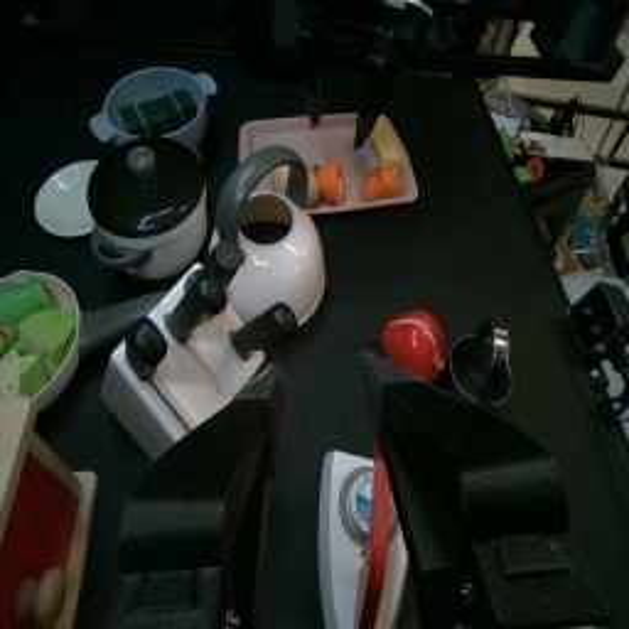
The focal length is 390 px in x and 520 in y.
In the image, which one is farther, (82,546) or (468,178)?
(468,178)

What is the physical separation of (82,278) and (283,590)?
0.286m

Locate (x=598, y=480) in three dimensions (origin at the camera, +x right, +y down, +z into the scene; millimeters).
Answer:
(237, 103, 320)

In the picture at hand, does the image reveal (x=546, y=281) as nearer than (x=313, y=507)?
No

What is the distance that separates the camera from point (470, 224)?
44.1cm

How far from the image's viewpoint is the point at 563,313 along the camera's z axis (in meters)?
0.394

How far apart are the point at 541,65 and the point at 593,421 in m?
0.454

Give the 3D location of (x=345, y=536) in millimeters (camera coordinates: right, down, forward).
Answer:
(19, 107, 249)

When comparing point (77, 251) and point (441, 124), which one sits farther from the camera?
point (441, 124)

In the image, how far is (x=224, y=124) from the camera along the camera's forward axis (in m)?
0.488

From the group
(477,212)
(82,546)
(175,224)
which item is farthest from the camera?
(477,212)

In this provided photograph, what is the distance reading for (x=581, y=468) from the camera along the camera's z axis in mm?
323

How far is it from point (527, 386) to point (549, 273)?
0.119 m

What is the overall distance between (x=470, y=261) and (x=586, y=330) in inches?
4.64

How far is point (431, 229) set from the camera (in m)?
0.433

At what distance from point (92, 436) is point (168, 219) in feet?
0.484

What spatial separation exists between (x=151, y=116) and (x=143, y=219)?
0.137m

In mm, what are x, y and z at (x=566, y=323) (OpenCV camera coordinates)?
(255, 4, 389)

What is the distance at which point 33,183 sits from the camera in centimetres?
42.2

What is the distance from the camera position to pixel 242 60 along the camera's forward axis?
55.5 centimetres

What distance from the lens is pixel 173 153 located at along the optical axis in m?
0.367

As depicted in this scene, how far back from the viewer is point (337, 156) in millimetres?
475

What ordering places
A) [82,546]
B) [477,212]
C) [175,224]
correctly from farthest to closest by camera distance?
[477,212]
[175,224]
[82,546]
